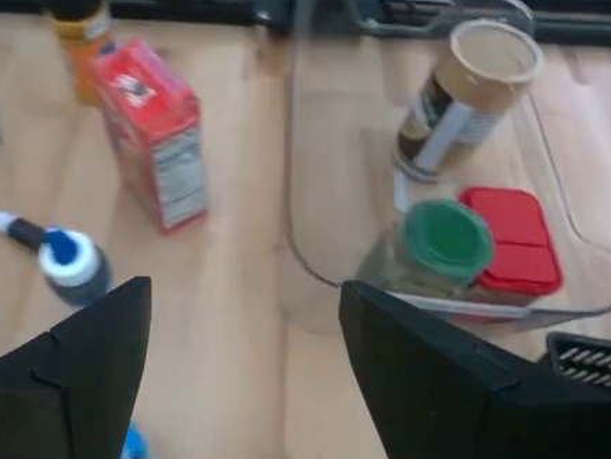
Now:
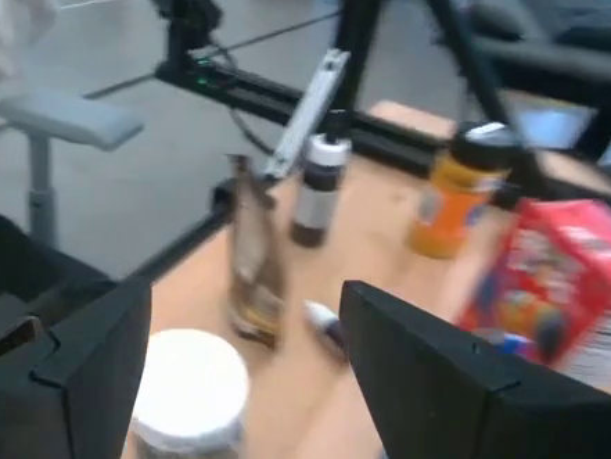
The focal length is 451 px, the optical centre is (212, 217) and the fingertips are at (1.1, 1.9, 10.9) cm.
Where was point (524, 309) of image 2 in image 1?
[130, 153]
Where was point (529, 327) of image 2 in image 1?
[137, 165]
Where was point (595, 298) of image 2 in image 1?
[144, 140]
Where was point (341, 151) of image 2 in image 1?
out of view
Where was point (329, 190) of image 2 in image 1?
out of view
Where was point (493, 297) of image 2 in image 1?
[118, 144]
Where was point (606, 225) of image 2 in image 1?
[142, 68]
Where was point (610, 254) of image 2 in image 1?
[145, 97]
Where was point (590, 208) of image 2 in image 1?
[136, 51]
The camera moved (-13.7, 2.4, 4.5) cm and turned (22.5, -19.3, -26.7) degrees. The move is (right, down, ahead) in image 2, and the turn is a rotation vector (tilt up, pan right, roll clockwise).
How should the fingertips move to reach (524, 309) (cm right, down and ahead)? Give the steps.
Match in image 1: (130, 153)
Lens distortion: small
Without the rotation = (130, 153) rotated by (-22.5, 19.3, 26.7) degrees = (276, 333)
Shift in x = 276 - 524 = -248 px
Pixels from centre = 276 - 212 = 64 px
Depth = (focal length * move right - pixels from centre * move ahead) / shift = (451 * (-13.7) - 64 * 4.5) / (-248) = (-6178.7 - 288) / (-248) = -6466.7 / (-248) = 26.1 cm
Right of the camera ~ 18.3 cm
Down from the camera ~ 5.4 cm
From the fingertips = (right, down, depth) - fingertips = (18.3, 5.4, 26.1) - (1.1, 1.9, 10.9) = (17.2, 3.5, 15.2) cm
Would closing now pinch that exact spot? no
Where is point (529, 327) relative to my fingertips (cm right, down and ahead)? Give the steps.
Match in image 1: (137, 165)
Lens distortion: small
Without the rotation = (137, 165) rotated by (-22.5, 19.3, 26.7) degrees = (277, 348)
Shift in x = 277 - 529 = -252 px
Pixels from centre = 277 - 212 = 65 px
Depth = (focal length * move right - pixels from centre * move ahead) / shift = (451 * (-13.7) - 65 * 4.5) / (-252) = (-6178.7 - 292.5) / (-252) = -6471.2 / (-252) = 25.7 cm
Right of the camera ~ 18.3 cm
Down from the camera ~ 6.4 cm
From the fingertips = (right, down, depth) - fingertips = (18.3, 6.4, 25.7) - (1.1, 1.9, 10.9) = (17.2, 4.5, 14.8) cm
Would closing now pinch that exact spot? no
